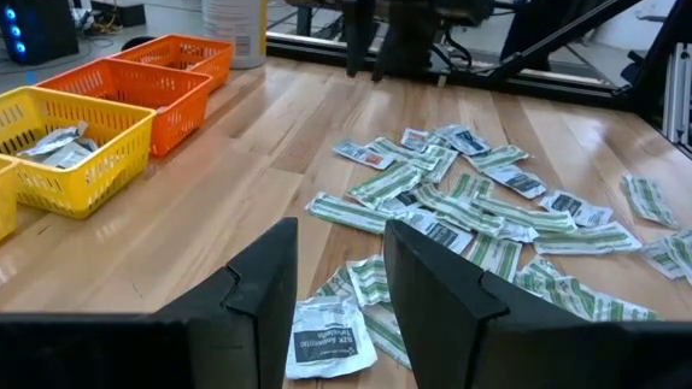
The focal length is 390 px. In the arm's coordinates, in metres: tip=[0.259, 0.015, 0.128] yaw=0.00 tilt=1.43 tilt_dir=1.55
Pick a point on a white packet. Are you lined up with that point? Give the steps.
White packet: at (329, 335)
Spot straight below the gripper: below the picture
Gap right in the picture ≈ 0.014 m
Gap up in the picture ≈ 0.076 m
Picture right, in the arm's axes = (cos(yaw), sin(yaw)) = (cos(0.00), sin(0.00)) = (1.000, 0.000)
Picture up, in the arm's axes = (-sin(yaw), cos(yaw)) = (0.000, 1.000)
Move = gap right * picture right + gap up * picture up = 0.014 * (1.000, 0.000) + 0.076 * (0.000, 1.000) = (0.014, 0.076) m
New position = tip + move = (0.259, 0.015) + (0.014, 0.076) = (0.273, 0.091) m
Length of the move = sqrt(0.014^2 + 0.076^2) = 0.077 m
Lined up (within 0.02 m)? 0.077 >= 0.02, so no
